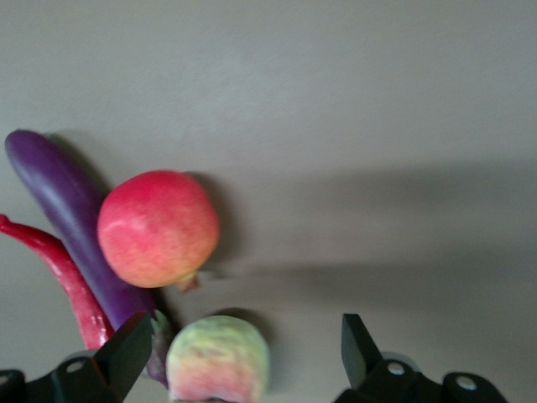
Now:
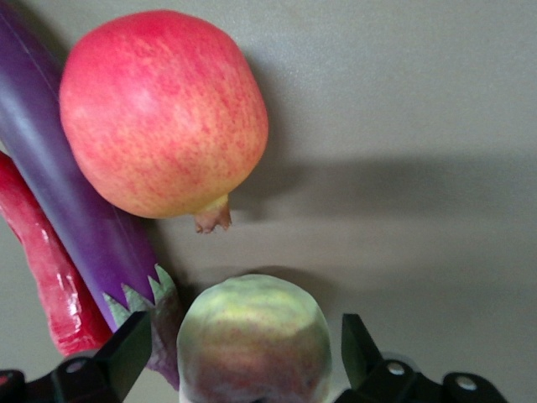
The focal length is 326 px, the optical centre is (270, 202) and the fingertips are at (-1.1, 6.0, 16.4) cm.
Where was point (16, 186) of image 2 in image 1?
[66, 260]
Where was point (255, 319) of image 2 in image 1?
[212, 347]
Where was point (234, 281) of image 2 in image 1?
[204, 321]
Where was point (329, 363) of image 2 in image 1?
[262, 373]
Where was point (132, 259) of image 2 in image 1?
[140, 307]
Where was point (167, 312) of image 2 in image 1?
[164, 341]
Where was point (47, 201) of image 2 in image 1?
[88, 273]
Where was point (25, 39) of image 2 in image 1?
[74, 176]
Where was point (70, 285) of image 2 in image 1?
[99, 323]
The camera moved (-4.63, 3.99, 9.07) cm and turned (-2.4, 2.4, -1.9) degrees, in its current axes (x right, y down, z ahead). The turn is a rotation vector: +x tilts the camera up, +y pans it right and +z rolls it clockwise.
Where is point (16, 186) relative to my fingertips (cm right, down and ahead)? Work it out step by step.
In image 1: (66, 260)
Lens distortion: small
With the camera's turn undone = (66, 260) rotated by (2.4, -2.4, 1.9) degrees = (46, 240)
Shift in y = 240 - 186 = 54 px
Pixels from centre = 240 - 202 = 38 px
Depth = (focal length * move down - pixels from centre * move ahead) / shift = (326 * 3.99 - 38 * 9.07) / 54 = (1300.74 - 344.66) / 54 = 956.08 / 54 = 17.7 cm
Right of the camera ~ -14.0 cm
Down from the camera ~ -0.9 cm
Offset = (right, down, depth) - fingertips = (-14.0, -0.9, 17.7) - (-1.1, 6.0, 16.4) = (-12.9, -6.9, 1.3) cm
Between the fingers? no
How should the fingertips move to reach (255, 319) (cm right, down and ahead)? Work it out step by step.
In image 1: (212, 347)
Lens distortion: small
With the camera's turn undone = (212, 347) rotated by (2.4, -2.4, 1.9) degrees = (194, 330)
Shift in x = 194 - 255 = -61 px
Pixels from centre = 194 - 270 = -76 px
Depth = (focal length * move right - pixels from centre * move ahead) / shift = (326 * (-4.63) - (-76) * 9.07) / (-61) = (-1509.38 - (-689.32)) / (-61) = -820.06 / (-61) = 13.4 cm
Right of the camera = (x - centre x) * depth / focal length = (255 - 270) * 13.4 / 326 = -0.6 cm
Down from the camera = (y - centre y) * depth / focal length = (319 - 202) * 13.4 / 326 = 4.8 cm
Offset = (right, down, depth) - fingertips = (-0.6, 4.8, 13.4) - (-1.1, 6.0, 16.4) = (0.5, -1.2, -3.0) cm
Between the fingers? maybe
